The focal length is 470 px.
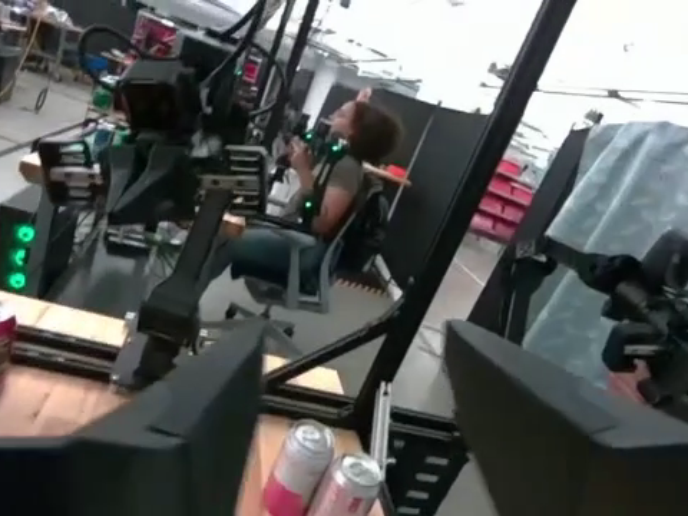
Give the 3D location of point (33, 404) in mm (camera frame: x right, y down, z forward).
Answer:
(-419, 198, 597)

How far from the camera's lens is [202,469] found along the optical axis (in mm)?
65

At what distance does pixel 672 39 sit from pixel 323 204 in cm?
322.3

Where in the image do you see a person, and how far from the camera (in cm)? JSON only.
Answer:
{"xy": [343, 172], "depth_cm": 200.7}

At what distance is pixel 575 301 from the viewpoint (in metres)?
2.40

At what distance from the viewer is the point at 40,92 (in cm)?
472.1

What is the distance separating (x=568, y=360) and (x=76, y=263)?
2.60 metres

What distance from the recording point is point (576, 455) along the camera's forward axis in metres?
0.06

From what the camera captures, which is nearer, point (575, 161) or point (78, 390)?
point (78, 390)

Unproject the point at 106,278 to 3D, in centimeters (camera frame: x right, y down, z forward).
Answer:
(-124.0, 10.8, 234.7)

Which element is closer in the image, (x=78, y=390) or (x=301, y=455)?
(x=301, y=455)

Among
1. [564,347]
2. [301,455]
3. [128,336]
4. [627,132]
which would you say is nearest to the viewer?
[301,455]

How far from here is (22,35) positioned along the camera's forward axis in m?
4.33

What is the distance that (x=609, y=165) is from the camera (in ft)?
6.87

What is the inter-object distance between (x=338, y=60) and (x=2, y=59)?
10.757 ft

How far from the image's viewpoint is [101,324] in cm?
80.0

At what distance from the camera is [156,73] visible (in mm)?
356

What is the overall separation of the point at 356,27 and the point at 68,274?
12.592 ft
